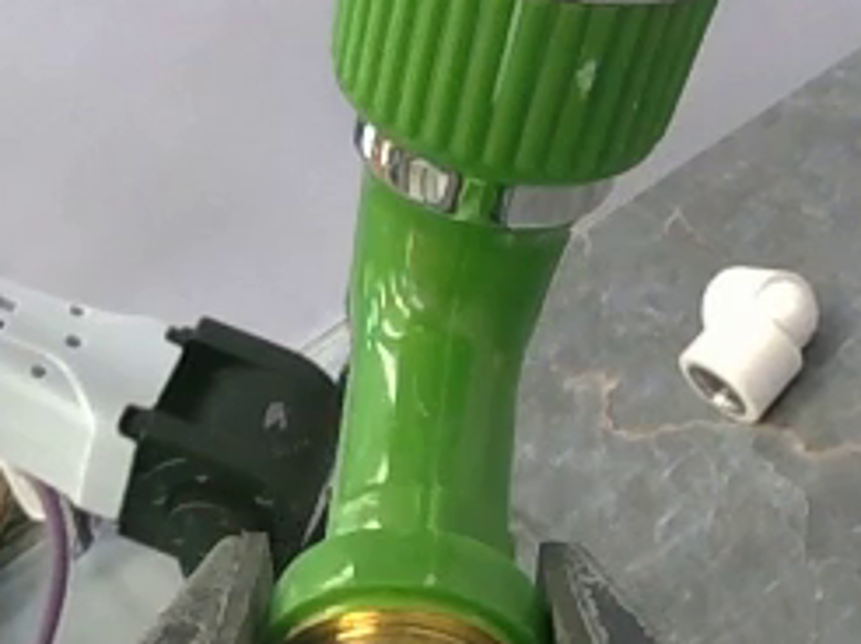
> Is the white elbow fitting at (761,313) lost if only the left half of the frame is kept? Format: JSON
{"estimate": "yes"}
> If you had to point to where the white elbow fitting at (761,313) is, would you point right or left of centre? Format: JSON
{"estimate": "right"}
